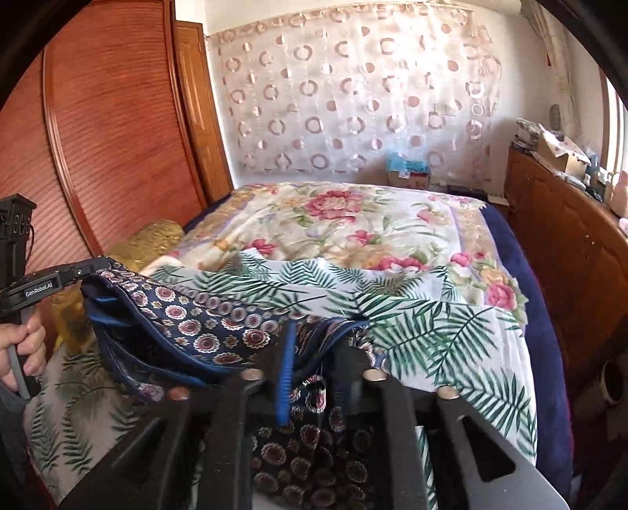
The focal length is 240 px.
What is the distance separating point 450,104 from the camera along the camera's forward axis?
1213 mm

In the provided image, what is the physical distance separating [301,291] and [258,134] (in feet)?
6.58

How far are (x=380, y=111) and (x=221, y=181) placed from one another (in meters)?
1.51

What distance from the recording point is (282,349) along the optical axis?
92 millimetres

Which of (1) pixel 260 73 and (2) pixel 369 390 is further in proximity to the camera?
(1) pixel 260 73

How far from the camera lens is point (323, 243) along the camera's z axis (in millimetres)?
796

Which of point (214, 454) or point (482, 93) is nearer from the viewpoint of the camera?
point (214, 454)

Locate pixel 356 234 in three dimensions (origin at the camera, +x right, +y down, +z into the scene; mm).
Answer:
(149, -113, 828)

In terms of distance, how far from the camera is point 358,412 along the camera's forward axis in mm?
65

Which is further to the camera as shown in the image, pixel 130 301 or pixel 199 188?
pixel 199 188

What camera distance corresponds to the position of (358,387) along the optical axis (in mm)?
74

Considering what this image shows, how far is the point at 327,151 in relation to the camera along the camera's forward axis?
5.807 feet

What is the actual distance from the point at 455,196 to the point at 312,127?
1209 millimetres

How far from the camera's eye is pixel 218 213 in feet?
3.44

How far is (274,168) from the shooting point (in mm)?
1991

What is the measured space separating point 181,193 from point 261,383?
1.27 m

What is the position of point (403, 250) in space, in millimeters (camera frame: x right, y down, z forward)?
(280, -50, 721)

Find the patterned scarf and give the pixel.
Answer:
[204, 326]
